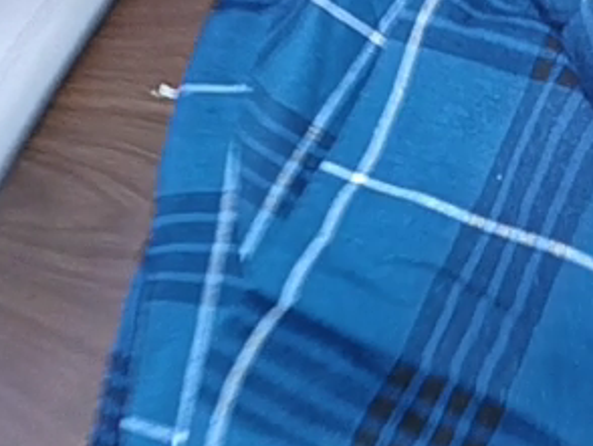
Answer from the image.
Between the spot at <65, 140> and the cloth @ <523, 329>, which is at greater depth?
spot at <65, 140>
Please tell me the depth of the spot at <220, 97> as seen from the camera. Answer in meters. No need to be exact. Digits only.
0.25
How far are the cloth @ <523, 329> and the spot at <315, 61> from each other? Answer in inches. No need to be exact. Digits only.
4
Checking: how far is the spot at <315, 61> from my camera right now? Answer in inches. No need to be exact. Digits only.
9
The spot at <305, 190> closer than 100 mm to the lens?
nope
